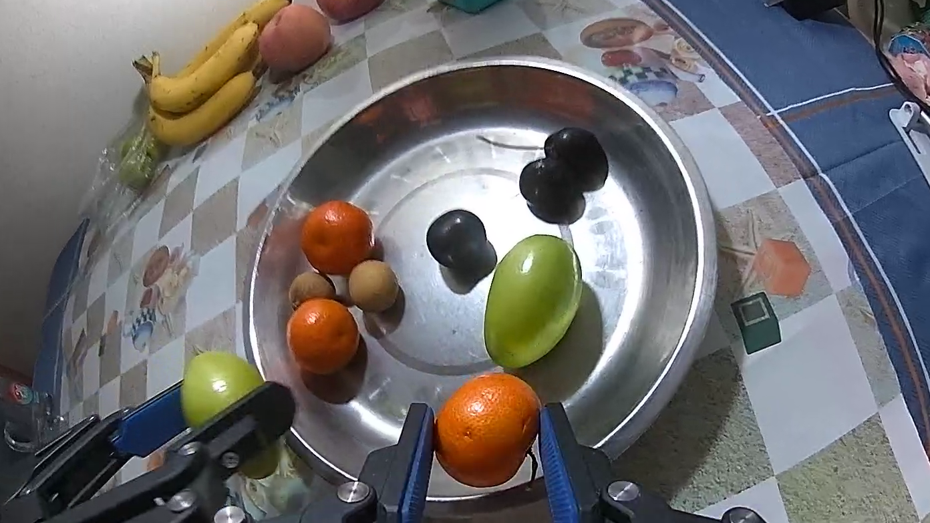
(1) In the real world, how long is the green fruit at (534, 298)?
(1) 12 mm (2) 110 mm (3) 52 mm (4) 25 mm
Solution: 3
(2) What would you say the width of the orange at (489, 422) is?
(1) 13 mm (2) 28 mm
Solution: 2
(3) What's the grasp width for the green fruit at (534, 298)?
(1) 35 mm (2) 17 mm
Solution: 1
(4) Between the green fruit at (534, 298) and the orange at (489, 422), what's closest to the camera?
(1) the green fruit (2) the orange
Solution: 2
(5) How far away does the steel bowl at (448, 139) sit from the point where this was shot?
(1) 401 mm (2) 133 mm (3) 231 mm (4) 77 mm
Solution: 3
